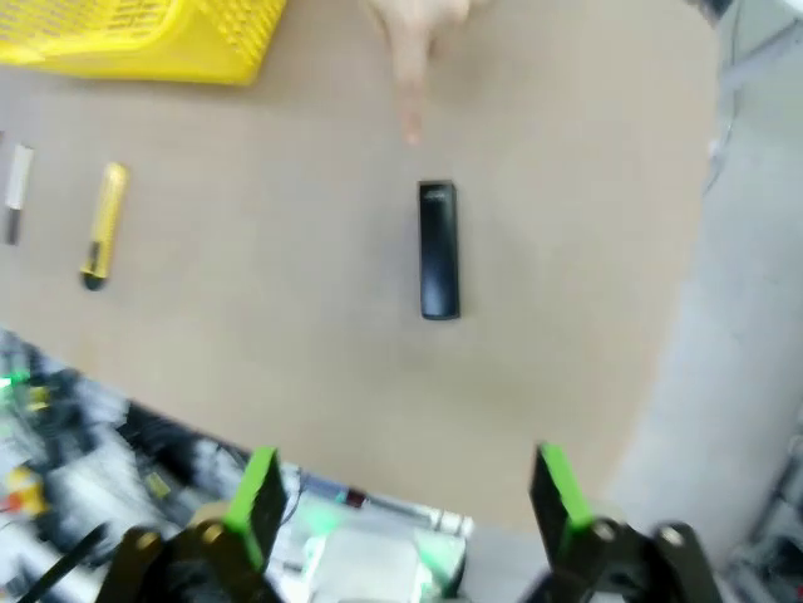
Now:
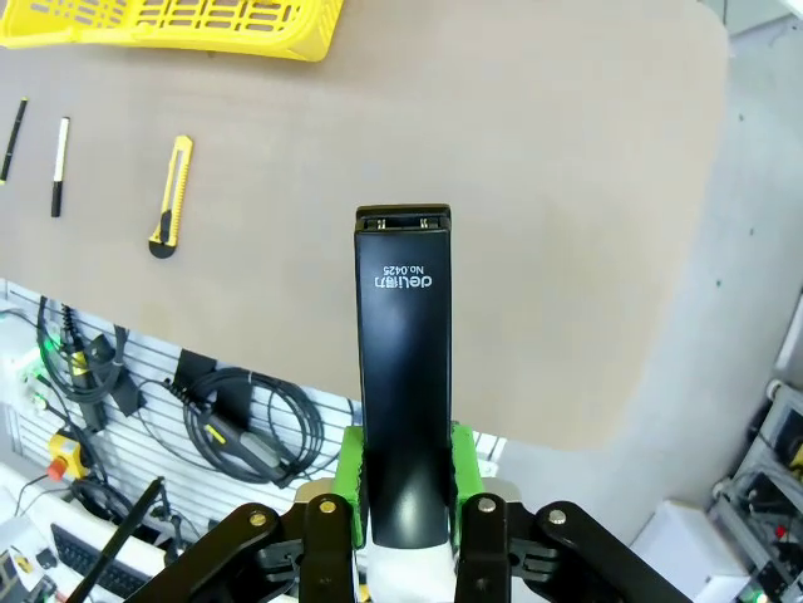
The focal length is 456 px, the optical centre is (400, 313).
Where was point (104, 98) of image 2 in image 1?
[57, 128]
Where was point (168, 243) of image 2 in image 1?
[97, 274]
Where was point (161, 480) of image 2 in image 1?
[112, 522]
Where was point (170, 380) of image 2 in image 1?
[121, 421]
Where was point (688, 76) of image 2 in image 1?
[667, 74]
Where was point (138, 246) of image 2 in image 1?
[76, 278]
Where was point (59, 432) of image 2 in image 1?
[24, 465]
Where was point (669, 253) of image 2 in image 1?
[654, 287]
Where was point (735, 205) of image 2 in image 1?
[751, 251]
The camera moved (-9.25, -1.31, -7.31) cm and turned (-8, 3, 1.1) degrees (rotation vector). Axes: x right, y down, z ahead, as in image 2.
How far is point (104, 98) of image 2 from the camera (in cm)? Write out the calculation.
In image 1: (57, 128)
Lens distortion: too large to triangulate
Depth ≈ 44.2 cm
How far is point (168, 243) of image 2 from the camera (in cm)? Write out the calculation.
In image 1: (97, 274)
Lens distortion: too large to triangulate
Depth ≈ 47.8 cm
